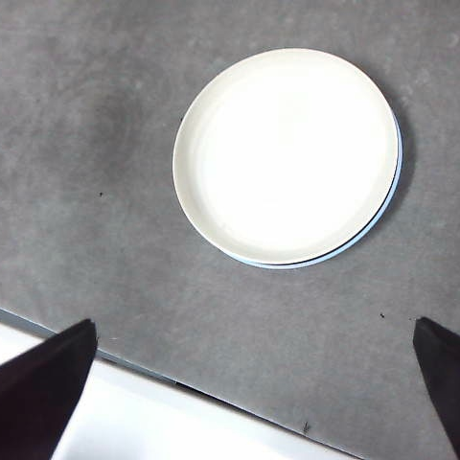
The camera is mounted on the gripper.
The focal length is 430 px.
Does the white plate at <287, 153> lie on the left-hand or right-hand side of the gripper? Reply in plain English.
The side of the gripper that the white plate at <287, 153> is on is the right.

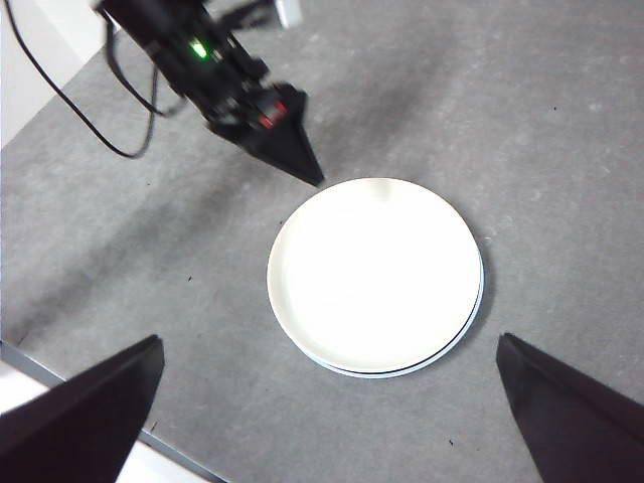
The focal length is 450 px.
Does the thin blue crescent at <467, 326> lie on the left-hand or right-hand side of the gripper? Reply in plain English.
The side of the gripper that the thin blue crescent at <467, 326> is on is the right.

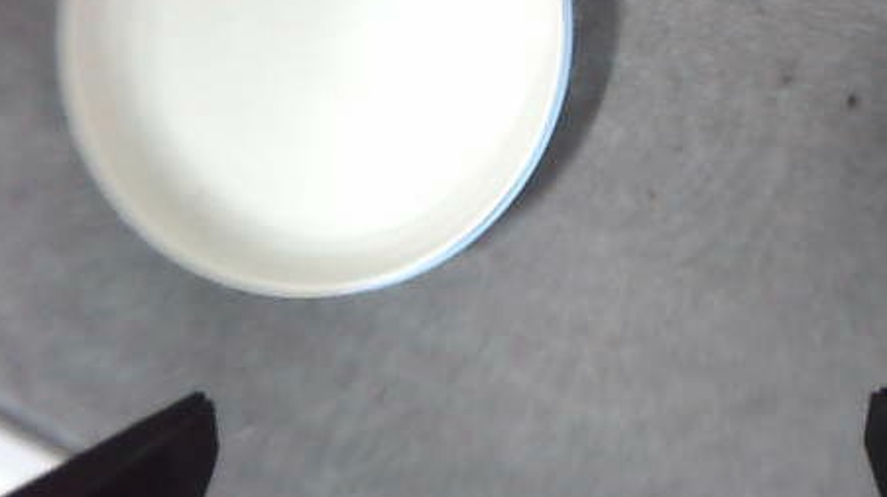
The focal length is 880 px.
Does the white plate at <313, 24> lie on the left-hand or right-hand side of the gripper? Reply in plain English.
The side of the gripper that the white plate at <313, 24> is on is the left.

